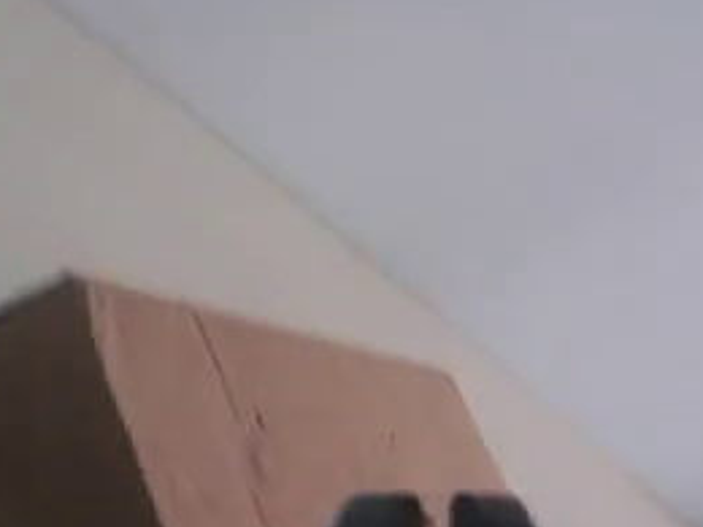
- How far is pixel (385, 363) to pixel (44, 366)? Give it in mm. Format: JSON
- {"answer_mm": 148}
- Give the range difference of pixel (550, 271) relative to pixel (185, 509). Give it in mm. Format: JSON
- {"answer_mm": 518}
- What distance separates pixel (44, 366) from the camera? Give it in mm. Format: JSON
- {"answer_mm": 315}
